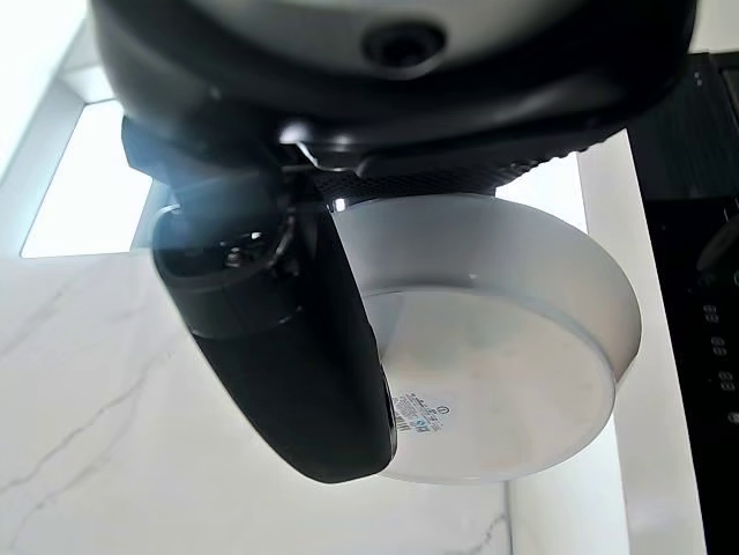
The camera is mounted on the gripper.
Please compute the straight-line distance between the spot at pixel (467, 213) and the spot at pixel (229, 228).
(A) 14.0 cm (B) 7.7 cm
B
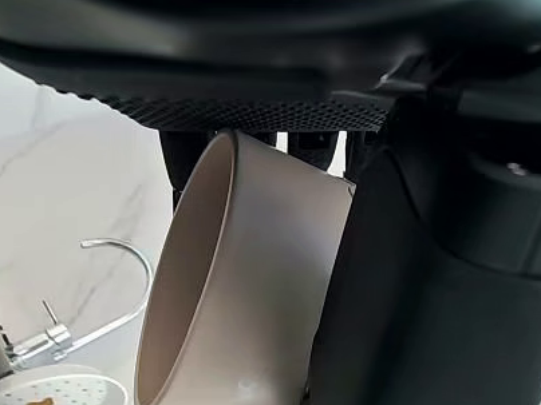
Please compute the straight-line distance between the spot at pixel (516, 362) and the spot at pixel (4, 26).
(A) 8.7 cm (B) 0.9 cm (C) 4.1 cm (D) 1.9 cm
A
